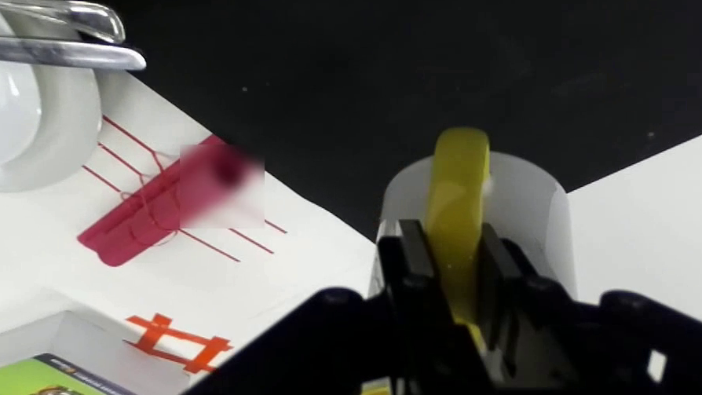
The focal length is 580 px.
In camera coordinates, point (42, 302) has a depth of 53.9 centimeters.
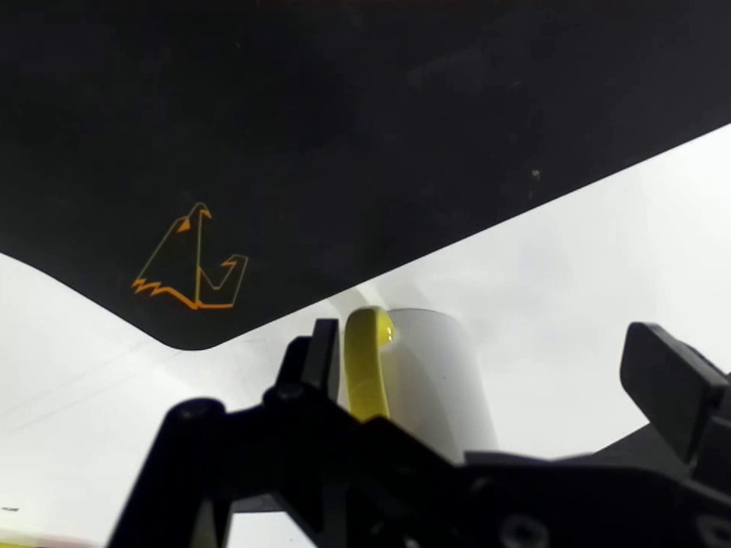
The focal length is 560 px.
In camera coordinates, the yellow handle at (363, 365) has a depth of 21.5 centimeters.
